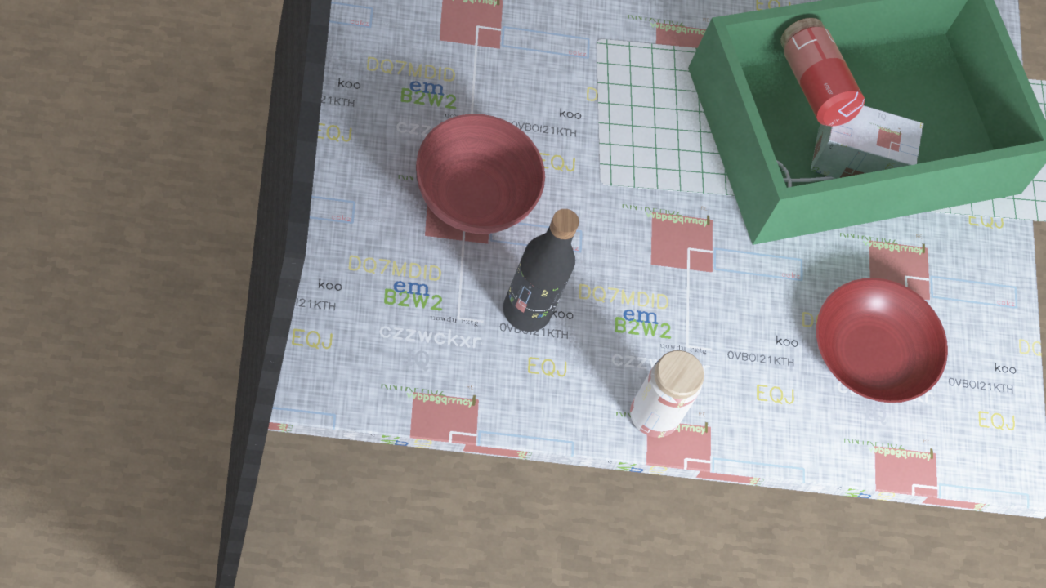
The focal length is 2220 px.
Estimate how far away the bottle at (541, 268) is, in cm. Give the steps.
Actual size ≈ 5.9 cm
Endpoints: (520, 259), (568, 279)
Size in pixels = sqrt((568 - 520)^2 + (279 - 259)^2) = 52 px
Distance from the camera = focal length * actual size / size in pixels = 2220 * 5.9 / 52 = 251.9 cm
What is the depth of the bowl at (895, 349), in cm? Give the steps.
Actual size ≈ 16.6 cm
Endpoints: (824, 302), (939, 378)
Size in pixels = sqrt((939 - 824)^2 + (378 - 302)^2) = 138 px
Distance from the camera = focal length * actual size / size in pixels = 2220 * 16.6 / 138 = 267.0 cm
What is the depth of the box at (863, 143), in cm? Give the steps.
Actual size ≈ 12.9 cm
Endpoints: (817, 135), (918, 154)
Size in pixels = sqrt((918 - 817)^2 + (154 - 135)^2) = 103 px
Distance from the camera = focal length * actual size / size in pixels = 2220 * 12.9 / 103 = 278.0 cm
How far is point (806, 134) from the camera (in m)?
2.838
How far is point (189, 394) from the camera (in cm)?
340.9
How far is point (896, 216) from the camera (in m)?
2.807
